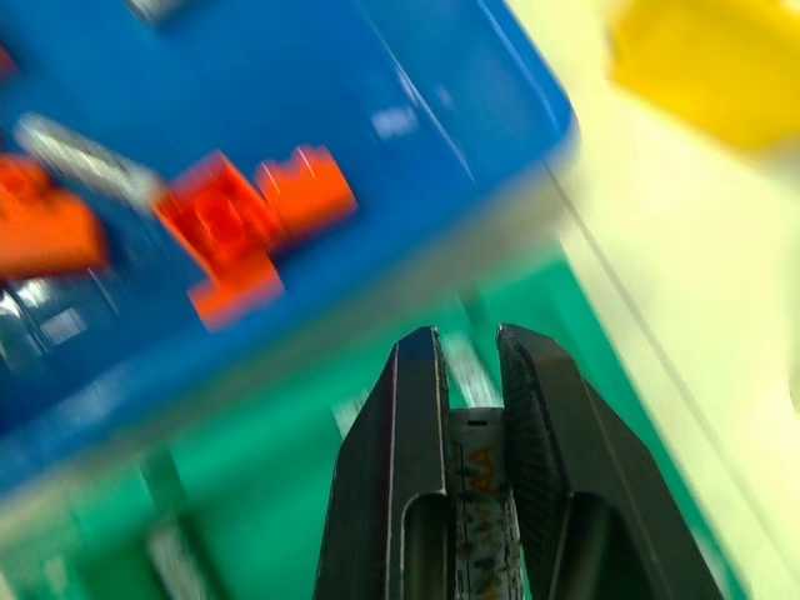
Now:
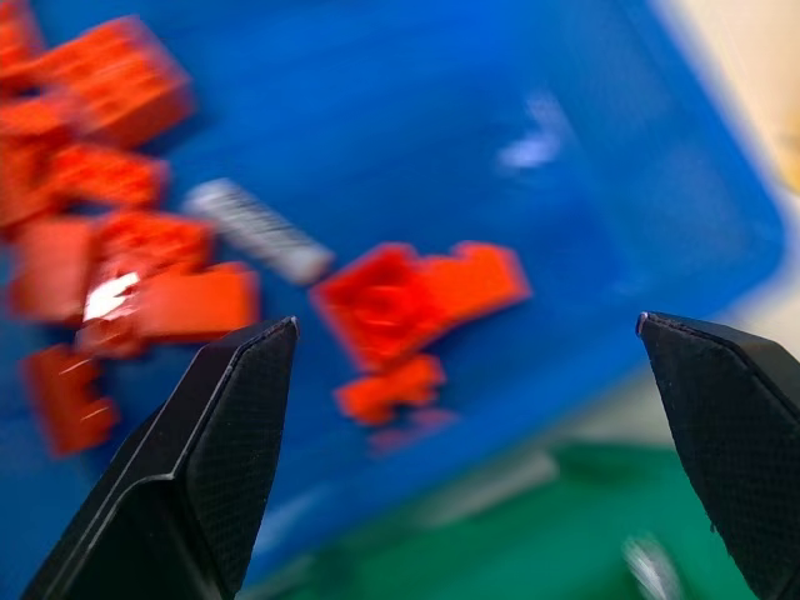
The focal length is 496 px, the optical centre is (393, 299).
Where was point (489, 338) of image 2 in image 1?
[326, 236]
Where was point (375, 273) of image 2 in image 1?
[205, 186]
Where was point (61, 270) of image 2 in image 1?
out of view
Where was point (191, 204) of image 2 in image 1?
[18, 142]
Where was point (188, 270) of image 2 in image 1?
[22, 204]
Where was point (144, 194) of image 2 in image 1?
out of view
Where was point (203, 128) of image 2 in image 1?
[17, 65]
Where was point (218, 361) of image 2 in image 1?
on the gripper
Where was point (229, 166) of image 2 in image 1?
[53, 102]
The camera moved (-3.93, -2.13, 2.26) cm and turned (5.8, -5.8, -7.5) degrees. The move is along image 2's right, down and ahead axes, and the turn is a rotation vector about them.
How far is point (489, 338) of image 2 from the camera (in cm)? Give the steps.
Same point in image 1: (326, 236)
Lens distortion: small
With the camera's turn undone = (326, 236) rotated by (-5.8, 5.8, 7.5) degrees = (382, 282)
Disparity in x = 382 - 489 = -107 px
Pixels from centre = 382 - 393 = -11 px
Depth = (focal length * move right - pixels from centre * move ahead) / disparity = (496 * (-3.93) - (-11) * 2.26) / (-107) = (-1949.28 - (-24.86)) / (-107) = -1924.42 / (-107) = 18.0 cm
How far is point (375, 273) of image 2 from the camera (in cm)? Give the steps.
Same point in image 1: (205, 186)
Lens distortion: small
With the camera's turn undone = (205, 186) rotated by (-5.8, 5.8, 7.5) degrees = (276, 221)
Disparity in x = 276 - 375 = -99 px
Pixels from centre = 276 - 393 = -117 px
Depth = (focal length * move right - pixels from centre * move ahead) / disparity = (496 * (-3.93) - (-117) * 2.26) / (-99) = (-1949.28 - (-264.42)) / (-99) = -1684.86 / (-99) = 17.0 cm
